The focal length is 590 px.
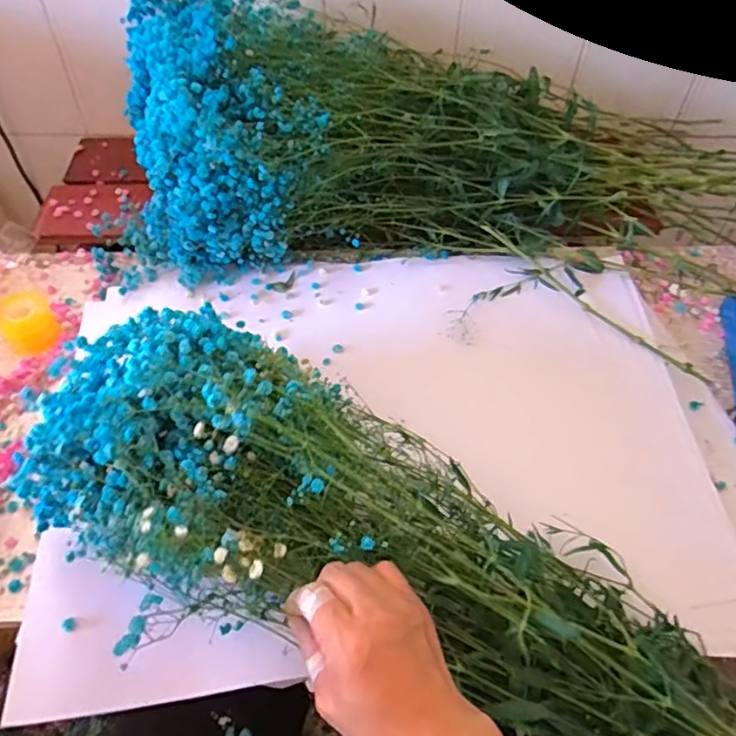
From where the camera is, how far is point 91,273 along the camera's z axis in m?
0.761

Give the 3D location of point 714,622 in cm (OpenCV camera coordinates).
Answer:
(29.5, 21.6, 50.9)

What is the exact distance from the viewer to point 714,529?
0.560 metres

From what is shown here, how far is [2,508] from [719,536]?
67.9 cm

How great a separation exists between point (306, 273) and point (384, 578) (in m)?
0.445

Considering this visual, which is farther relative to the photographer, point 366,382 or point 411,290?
point 411,290

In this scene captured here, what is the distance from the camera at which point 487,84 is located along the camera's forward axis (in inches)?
29.71

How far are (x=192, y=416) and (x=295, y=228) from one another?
1.085ft

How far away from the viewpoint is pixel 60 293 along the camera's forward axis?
0.744 metres

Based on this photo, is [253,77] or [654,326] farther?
[654,326]

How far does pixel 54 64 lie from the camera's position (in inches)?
35.75

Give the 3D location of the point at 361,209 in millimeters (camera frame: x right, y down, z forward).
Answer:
(-8, -199, 727)

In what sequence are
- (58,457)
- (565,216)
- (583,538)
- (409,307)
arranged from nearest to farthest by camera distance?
(58,457) → (583,538) → (409,307) → (565,216)

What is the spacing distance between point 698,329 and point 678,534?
0.310m

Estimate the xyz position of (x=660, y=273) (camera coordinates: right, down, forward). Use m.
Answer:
(0.405, -0.131, 0.815)

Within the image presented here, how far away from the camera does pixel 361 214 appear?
73.3 cm

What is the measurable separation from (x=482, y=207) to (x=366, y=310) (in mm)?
215

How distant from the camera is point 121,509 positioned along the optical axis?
435 mm

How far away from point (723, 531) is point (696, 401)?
16.8 centimetres

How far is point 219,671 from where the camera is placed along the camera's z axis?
45.8 cm

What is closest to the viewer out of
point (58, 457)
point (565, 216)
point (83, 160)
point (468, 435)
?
point (58, 457)

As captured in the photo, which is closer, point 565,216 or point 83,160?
point 565,216

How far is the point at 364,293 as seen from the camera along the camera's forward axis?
2.403 feet
